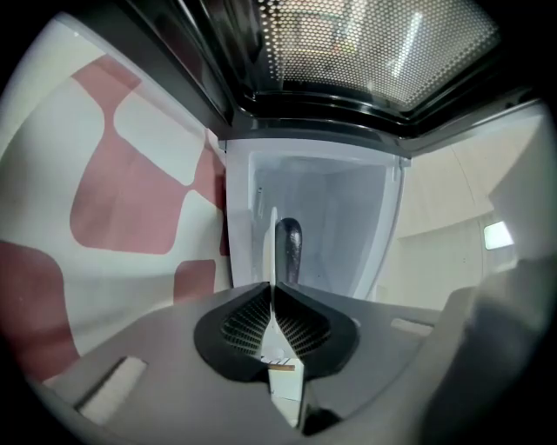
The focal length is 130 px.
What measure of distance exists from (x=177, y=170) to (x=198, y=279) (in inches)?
4.81

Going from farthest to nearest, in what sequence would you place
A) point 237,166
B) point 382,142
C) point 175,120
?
point 237,166 → point 382,142 → point 175,120

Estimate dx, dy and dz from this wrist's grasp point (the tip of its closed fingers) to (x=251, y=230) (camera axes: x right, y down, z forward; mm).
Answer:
(-44, -38, 66)

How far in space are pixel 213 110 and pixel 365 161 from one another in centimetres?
17.1

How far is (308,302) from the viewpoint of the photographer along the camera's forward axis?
0.069m

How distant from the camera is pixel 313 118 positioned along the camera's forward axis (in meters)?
0.089

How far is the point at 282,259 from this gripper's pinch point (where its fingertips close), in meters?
0.060

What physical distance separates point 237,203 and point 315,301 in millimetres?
138

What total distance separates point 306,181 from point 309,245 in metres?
0.213

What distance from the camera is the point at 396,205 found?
14.3cm

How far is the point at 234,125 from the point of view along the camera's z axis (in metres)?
0.103

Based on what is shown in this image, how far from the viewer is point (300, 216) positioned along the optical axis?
416mm

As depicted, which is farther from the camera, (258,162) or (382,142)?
(258,162)

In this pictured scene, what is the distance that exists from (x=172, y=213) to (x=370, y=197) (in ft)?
0.785

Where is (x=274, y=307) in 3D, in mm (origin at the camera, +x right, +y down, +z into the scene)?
(-3, 78, 103)

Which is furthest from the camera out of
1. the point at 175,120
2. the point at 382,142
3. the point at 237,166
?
the point at 237,166

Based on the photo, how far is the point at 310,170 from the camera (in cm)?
36.6

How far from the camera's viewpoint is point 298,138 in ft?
0.408

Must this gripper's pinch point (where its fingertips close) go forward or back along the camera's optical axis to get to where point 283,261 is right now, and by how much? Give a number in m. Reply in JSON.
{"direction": "forward", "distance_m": 0.060}

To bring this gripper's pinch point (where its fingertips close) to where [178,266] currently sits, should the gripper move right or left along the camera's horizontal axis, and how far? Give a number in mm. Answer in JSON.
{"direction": "left", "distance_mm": 102}

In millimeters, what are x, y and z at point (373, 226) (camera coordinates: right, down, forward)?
(134, 10, 159)

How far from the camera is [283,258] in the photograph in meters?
0.170

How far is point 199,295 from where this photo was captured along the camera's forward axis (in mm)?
135

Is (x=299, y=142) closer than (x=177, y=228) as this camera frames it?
No

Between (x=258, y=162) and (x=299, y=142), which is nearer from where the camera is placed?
(x=299, y=142)

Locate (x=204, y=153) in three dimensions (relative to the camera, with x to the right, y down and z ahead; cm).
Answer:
(-8.2, -7.5, 12.9)

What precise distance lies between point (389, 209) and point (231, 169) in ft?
0.702
